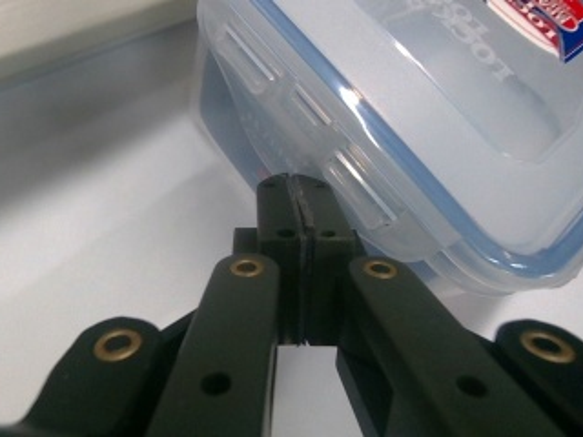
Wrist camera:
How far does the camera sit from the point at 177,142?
Approx. 14.8 cm
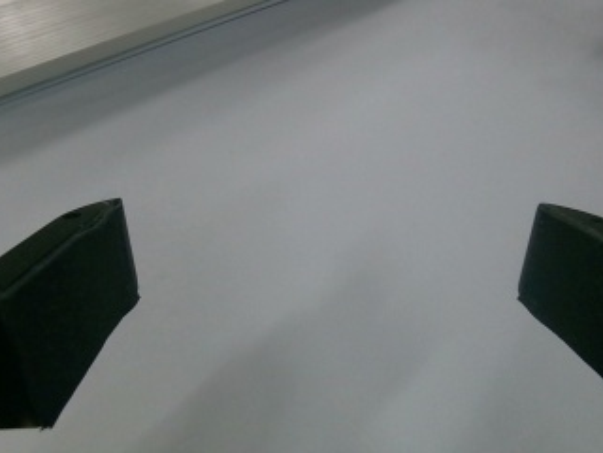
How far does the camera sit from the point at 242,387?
Approx. 14.1 cm
